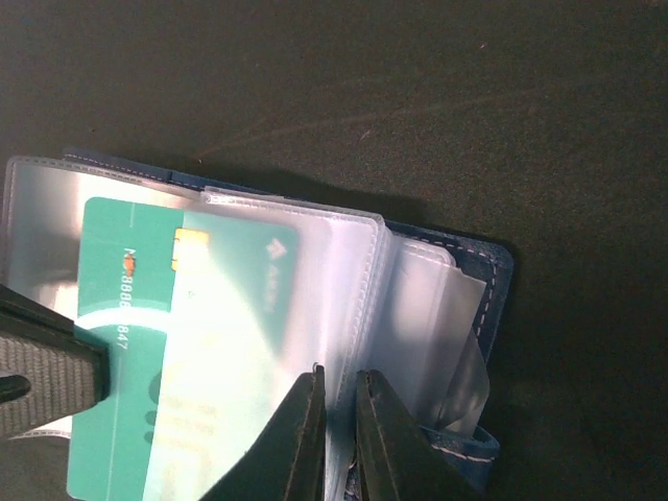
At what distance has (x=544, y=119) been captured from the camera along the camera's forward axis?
9.2 centimetres

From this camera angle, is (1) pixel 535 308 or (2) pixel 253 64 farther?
(2) pixel 253 64

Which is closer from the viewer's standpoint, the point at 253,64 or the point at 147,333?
the point at 147,333

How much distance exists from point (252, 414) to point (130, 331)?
1.49 inches

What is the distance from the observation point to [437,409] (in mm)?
91

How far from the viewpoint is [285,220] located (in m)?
0.095

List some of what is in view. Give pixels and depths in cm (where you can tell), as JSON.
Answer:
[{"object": "teal card", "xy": [124, 308], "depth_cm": 10.4}, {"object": "clear pocket", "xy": [265, 334]}]

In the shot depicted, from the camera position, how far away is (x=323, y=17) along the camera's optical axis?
0.119 m

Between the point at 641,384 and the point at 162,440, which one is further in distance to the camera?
the point at 162,440

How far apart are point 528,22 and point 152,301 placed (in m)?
0.113

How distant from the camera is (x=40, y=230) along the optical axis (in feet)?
0.392

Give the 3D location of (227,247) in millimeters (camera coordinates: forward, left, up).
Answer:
(98, 25, 1)

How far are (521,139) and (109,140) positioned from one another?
0.476 ft

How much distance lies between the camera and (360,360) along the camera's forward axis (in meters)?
0.090

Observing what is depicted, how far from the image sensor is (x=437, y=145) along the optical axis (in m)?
0.102

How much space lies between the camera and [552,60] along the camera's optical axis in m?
0.092

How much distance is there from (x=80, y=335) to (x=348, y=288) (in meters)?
0.072

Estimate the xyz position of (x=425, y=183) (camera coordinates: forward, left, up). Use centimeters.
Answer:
(10.2, -2.4, 1.7)
